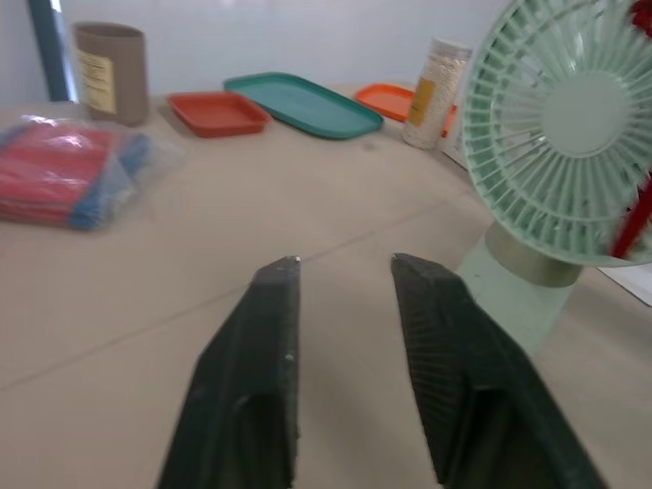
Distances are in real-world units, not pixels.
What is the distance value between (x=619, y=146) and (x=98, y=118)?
51.0cm

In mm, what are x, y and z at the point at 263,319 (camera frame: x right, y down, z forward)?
(-11, 13, 68)

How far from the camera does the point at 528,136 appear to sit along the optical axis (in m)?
0.25

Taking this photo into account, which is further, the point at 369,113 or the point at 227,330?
the point at 369,113

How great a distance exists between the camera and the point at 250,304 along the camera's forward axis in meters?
0.07

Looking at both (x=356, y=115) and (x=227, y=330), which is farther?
(x=356, y=115)

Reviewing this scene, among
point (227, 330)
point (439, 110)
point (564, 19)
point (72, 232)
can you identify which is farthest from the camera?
point (439, 110)

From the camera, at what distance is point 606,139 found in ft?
0.76

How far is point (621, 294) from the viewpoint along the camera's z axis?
420 millimetres

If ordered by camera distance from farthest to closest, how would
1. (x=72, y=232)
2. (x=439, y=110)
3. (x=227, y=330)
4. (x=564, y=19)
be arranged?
1. (x=439, y=110)
2. (x=72, y=232)
3. (x=564, y=19)
4. (x=227, y=330)

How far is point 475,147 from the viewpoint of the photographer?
0.881 feet

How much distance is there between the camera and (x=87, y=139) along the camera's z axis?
0.41 m

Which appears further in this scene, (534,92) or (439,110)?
(439,110)

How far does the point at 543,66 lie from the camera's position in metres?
0.24

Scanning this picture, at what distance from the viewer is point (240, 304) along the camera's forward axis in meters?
0.07

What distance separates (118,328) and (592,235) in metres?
0.31

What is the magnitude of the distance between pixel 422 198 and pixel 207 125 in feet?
0.95

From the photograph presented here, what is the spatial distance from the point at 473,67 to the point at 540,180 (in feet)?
0.27

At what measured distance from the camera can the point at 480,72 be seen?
253 mm

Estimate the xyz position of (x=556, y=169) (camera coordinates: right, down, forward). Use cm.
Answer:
(14.3, -4.4, 25.1)

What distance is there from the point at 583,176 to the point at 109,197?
354 millimetres

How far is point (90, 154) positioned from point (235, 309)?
391mm

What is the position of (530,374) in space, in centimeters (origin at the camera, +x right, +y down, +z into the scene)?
(3.2, 2.1, 6.2)
